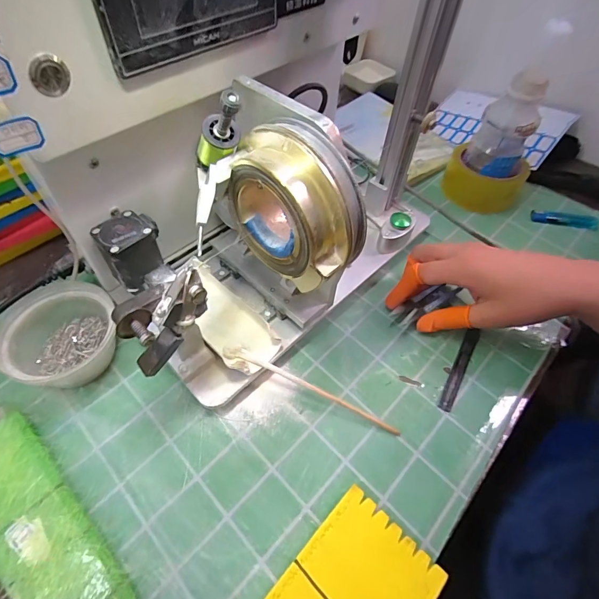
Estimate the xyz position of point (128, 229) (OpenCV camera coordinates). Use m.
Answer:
(-0.147, -0.061, 0.310)

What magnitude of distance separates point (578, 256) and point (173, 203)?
0.486 m

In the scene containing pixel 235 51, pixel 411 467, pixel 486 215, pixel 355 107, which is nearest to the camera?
pixel 235 51

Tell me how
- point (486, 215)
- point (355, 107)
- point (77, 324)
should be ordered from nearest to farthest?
point (77, 324)
point (486, 215)
point (355, 107)

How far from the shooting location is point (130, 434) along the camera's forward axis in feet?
1.049

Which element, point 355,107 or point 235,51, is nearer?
point 235,51

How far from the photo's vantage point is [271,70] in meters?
0.315

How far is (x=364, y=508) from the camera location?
0.288 m

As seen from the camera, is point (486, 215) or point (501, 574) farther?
point (486, 215)

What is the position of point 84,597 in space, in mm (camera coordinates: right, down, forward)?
(-142, 196, 247)

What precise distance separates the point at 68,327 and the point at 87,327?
20 mm

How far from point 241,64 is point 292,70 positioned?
0.245ft

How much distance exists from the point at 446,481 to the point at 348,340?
14.5cm

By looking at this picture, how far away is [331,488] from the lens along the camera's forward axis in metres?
0.305

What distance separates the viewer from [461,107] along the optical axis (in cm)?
62.5

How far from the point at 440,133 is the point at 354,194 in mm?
479

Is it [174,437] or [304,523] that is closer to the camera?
[304,523]

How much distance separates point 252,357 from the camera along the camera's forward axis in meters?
0.337

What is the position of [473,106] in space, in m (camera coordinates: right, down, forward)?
(0.289, -0.324, 0.621)

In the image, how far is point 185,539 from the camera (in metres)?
0.278

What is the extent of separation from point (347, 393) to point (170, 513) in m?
0.174

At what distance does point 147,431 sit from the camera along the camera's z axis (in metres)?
0.322

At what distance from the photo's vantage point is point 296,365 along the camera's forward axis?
1.201ft
